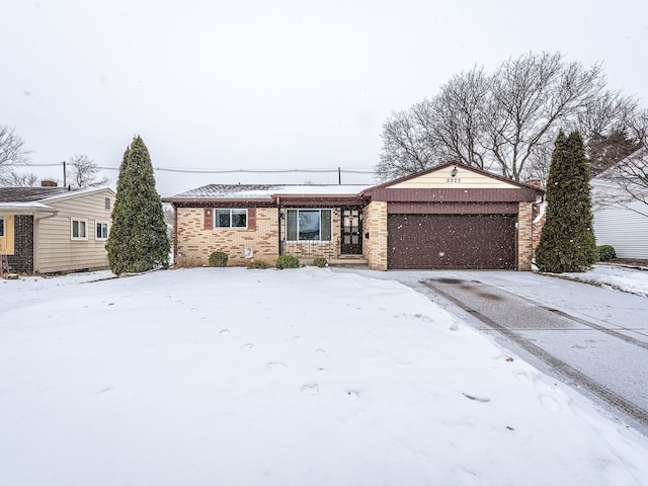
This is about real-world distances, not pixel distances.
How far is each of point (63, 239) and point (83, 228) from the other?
4.35 feet

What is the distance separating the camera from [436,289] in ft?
24.3

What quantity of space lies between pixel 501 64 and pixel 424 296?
69.2 feet

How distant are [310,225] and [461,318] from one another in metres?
8.57

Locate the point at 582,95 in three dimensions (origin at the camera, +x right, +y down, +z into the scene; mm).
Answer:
(15812, -9004, 18000)

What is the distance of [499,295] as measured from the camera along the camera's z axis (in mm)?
6746

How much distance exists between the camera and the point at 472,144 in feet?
72.3

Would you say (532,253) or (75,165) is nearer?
(532,253)

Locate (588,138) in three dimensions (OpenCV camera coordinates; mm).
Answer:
(16520, -6539, 18375)

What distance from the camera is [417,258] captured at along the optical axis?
37.6ft

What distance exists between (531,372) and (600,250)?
55.1 ft

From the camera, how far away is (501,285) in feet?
26.4

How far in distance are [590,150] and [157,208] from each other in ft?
74.4

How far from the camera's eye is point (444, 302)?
237 inches

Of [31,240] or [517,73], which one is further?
[517,73]

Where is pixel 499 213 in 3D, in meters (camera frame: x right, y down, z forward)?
(6.66, -1.13, 11.17)

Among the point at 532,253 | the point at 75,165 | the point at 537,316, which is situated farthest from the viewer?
the point at 75,165

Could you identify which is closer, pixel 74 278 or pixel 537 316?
pixel 537 316

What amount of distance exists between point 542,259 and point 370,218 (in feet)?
19.9

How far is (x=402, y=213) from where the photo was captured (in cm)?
1123

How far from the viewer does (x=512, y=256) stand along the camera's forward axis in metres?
11.3

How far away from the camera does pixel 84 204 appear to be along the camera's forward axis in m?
14.0

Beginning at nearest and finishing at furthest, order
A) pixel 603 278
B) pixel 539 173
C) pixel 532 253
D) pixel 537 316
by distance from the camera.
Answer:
pixel 537 316, pixel 603 278, pixel 532 253, pixel 539 173
